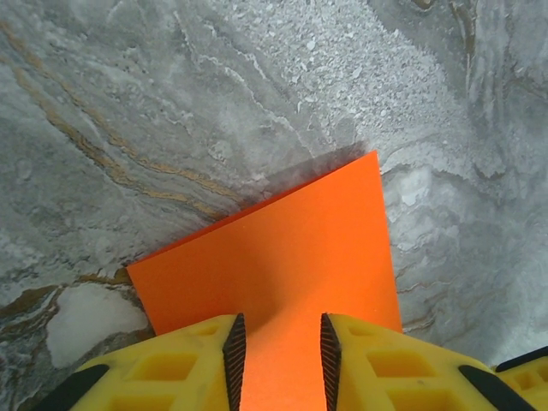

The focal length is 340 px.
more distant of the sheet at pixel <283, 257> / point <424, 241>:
point <424, 241>
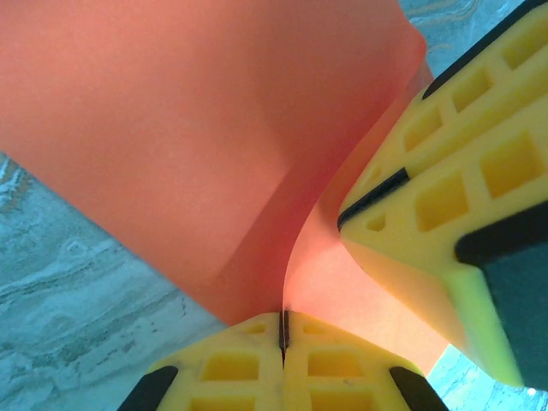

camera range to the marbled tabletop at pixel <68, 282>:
70 millimeters
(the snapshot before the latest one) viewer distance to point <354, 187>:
124 millimeters
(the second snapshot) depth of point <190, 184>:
77 millimeters
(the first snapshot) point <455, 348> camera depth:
187 millimeters
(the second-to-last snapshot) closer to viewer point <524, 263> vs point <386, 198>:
point <386, 198>
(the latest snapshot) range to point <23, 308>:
67 millimeters
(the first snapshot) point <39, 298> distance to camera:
73 millimeters
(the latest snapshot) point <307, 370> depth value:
62 millimeters
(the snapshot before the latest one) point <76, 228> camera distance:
76 millimeters
